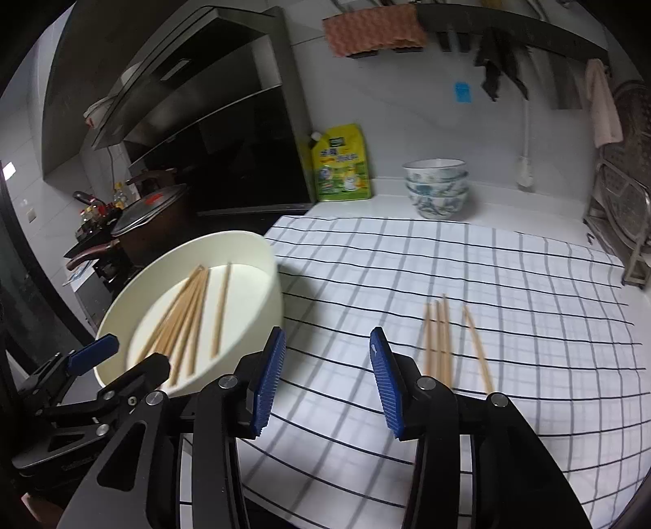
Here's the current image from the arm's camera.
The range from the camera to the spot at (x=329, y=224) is 46.0 cm.
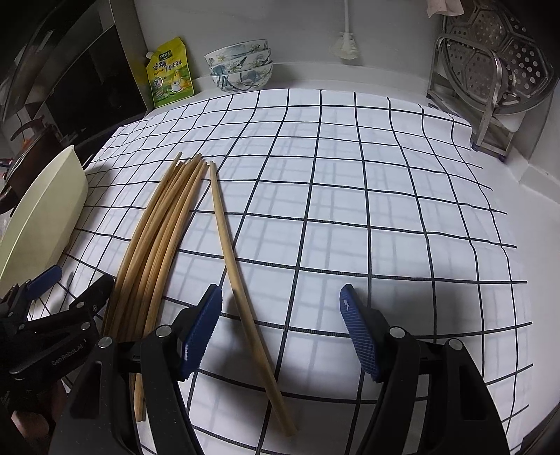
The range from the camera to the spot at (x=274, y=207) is 16.6 cm.
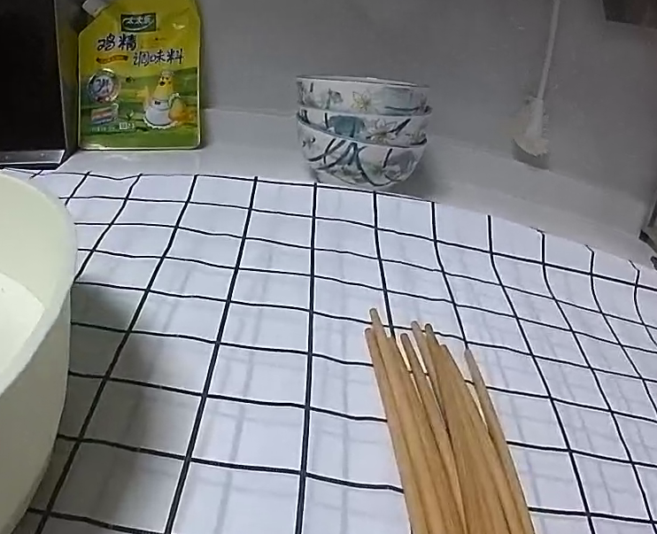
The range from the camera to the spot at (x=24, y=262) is 23.8 cm.
